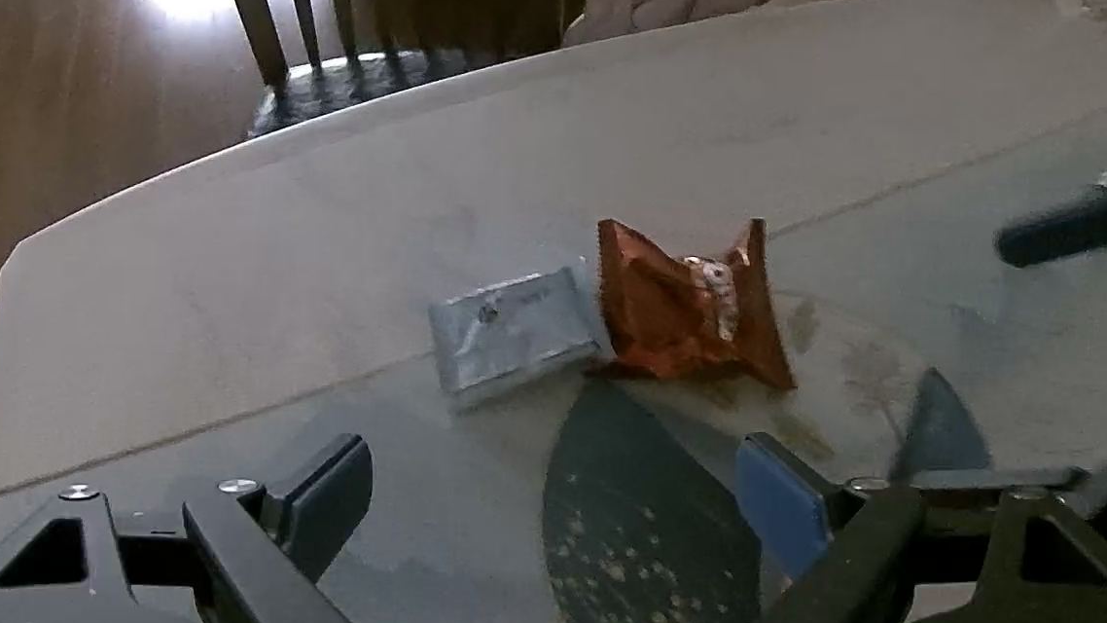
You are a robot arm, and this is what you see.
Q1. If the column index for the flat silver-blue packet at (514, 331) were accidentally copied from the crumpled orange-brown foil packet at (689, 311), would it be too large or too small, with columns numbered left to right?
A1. Too large

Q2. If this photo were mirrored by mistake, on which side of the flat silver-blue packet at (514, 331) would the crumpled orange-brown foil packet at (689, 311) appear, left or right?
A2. Left

